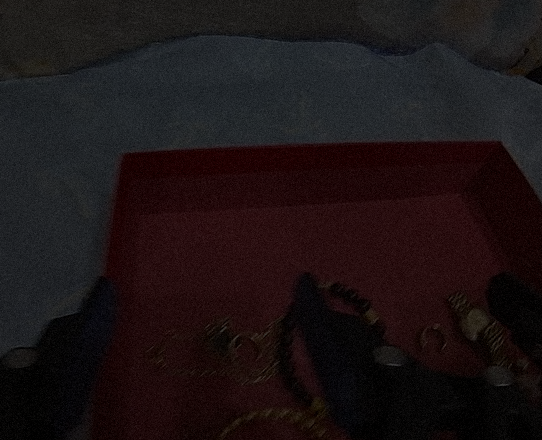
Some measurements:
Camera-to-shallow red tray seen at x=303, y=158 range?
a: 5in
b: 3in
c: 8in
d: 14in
c

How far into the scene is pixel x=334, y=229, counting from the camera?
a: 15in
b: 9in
b

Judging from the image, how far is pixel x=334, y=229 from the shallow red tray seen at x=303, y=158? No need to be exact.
2in.

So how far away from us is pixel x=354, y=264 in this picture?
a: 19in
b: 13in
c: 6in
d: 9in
d

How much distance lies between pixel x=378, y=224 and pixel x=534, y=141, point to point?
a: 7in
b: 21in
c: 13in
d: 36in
a

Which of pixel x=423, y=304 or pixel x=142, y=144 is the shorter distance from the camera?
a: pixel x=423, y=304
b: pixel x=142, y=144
a

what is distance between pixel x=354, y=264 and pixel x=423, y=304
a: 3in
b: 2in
b

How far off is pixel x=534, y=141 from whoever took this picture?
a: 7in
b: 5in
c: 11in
c

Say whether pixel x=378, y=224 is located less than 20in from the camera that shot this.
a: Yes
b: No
a

